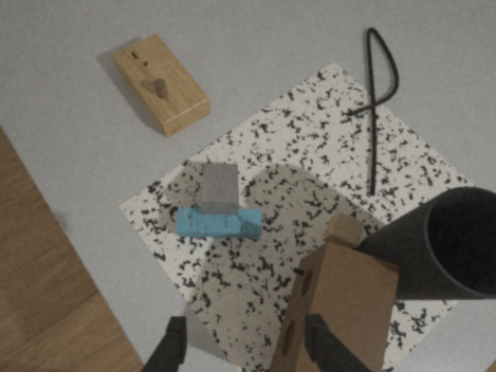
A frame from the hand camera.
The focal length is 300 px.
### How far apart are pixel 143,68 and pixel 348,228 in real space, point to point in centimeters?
around 37.4 cm

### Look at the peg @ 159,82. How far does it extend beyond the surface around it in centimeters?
around 2.4 cm

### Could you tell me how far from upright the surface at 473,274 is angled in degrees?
around 1°

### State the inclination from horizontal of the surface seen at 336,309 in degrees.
around 0°

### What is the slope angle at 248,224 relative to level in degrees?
around 0°

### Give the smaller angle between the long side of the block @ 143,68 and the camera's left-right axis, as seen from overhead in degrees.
around 54°

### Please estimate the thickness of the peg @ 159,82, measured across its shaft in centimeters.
around 1.6 cm

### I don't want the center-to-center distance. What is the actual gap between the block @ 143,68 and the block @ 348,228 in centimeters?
around 24.1 cm

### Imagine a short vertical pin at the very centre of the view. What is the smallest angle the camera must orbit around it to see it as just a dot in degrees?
around 24°

